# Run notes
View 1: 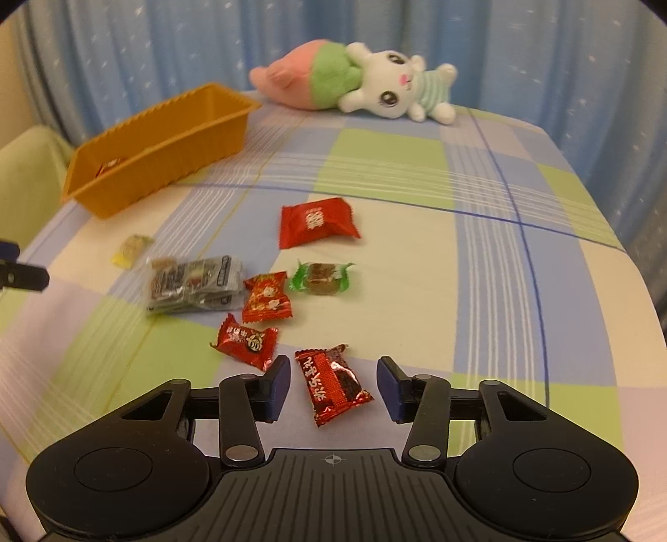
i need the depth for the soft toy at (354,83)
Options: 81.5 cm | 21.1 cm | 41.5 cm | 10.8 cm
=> 41.5 cm
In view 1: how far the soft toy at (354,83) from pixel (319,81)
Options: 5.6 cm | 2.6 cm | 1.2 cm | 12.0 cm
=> 5.6 cm
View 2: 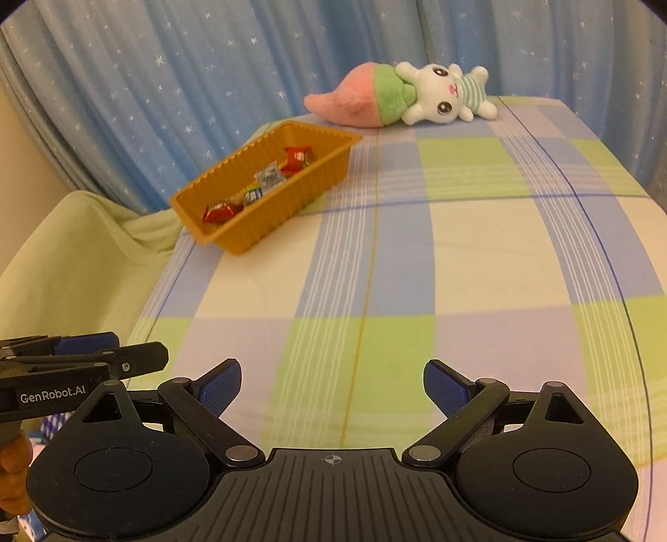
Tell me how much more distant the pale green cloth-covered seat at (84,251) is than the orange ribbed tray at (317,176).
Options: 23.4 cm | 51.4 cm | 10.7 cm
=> 51.4 cm
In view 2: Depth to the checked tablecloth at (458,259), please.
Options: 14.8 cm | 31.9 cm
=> 31.9 cm
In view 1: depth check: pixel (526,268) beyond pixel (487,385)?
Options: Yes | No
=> Yes
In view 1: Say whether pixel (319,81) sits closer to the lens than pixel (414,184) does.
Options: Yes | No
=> No
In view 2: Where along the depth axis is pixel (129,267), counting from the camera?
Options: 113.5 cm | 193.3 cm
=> 113.5 cm
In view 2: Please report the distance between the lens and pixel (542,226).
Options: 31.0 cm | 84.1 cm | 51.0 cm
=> 31.0 cm
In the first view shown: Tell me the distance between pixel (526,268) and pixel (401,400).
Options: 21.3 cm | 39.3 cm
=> 21.3 cm
